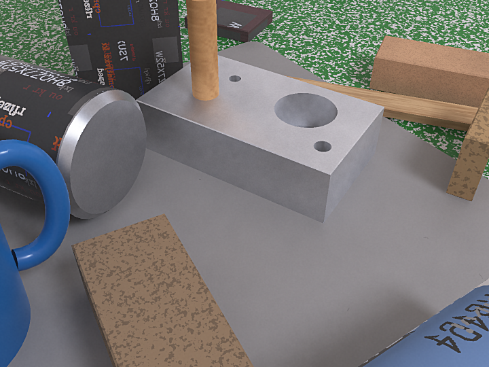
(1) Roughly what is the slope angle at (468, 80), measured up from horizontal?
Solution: approximately 90 deg
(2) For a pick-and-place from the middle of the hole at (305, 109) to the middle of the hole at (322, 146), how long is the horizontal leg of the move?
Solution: approximately 3.4 centimeters
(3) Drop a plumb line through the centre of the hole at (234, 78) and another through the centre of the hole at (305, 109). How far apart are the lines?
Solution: approximately 5.2 centimeters
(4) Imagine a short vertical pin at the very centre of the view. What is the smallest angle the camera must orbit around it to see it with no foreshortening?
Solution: approximately 41 deg
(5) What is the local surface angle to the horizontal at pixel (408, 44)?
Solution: approximately 0 deg
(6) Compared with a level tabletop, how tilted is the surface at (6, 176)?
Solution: approximately 87 deg
